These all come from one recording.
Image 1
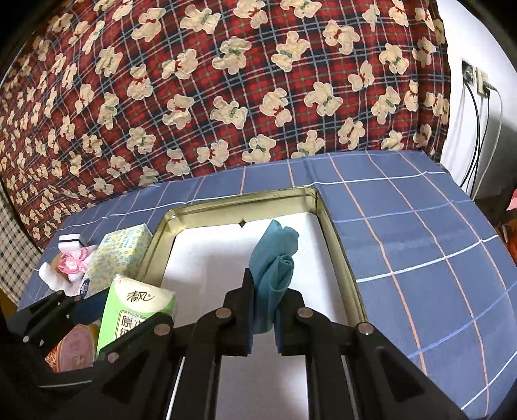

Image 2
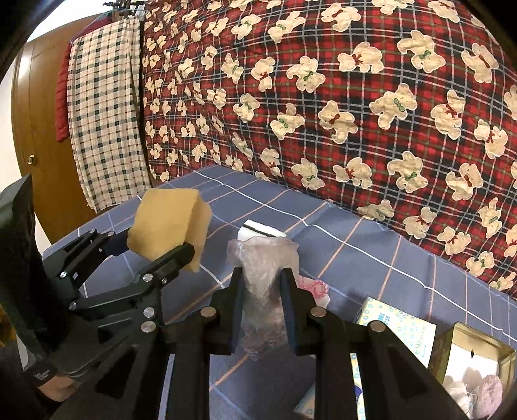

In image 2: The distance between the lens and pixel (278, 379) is 14.7 cm.
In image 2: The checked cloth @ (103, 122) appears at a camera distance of 60.7 cm.
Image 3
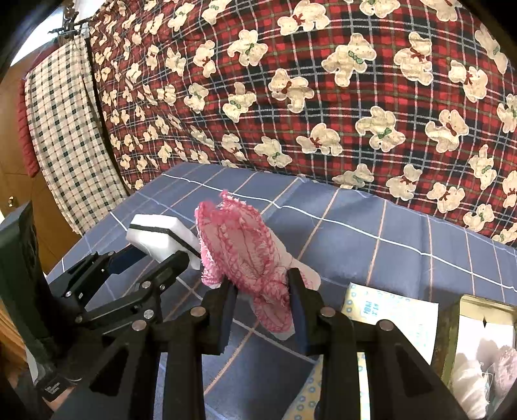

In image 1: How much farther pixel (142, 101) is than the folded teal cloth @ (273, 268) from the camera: 19.0 cm.
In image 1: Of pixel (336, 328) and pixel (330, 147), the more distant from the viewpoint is pixel (330, 147).
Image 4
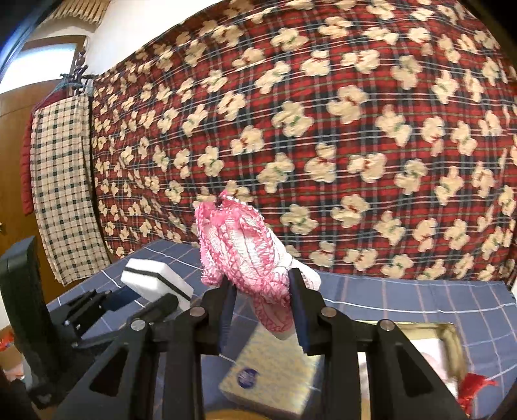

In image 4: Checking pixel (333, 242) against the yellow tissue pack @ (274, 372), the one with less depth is the yellow tissue pack @ (274, 372).
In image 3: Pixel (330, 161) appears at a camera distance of 31.0 cm.
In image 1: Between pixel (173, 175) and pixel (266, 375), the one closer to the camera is pixel (266, 375).
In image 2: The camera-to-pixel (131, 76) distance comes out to 55.6 cm.
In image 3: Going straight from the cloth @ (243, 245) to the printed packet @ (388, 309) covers 12.2 cm.
